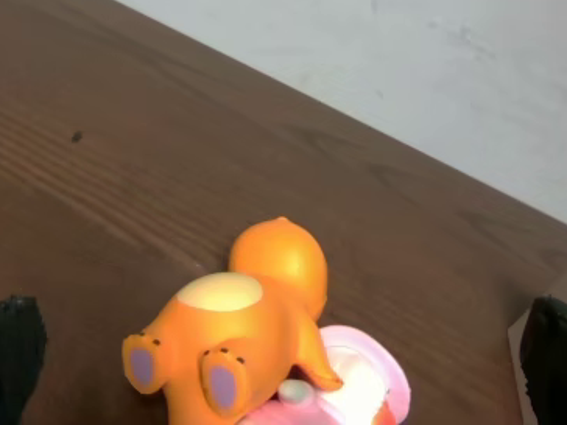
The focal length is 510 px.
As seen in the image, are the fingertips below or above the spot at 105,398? In the image, the fingertips are above the spot at 105,398.
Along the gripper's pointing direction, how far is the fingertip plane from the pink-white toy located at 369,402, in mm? It's 89 mm.
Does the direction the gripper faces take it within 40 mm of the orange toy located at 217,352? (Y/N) N
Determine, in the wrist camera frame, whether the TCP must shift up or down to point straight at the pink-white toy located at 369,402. Down, in its own frame.
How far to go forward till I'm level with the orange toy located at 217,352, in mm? 76 mm.
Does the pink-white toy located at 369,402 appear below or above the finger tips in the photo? In the photo, the pink-white toy located at 369,402 is below the finger tips.
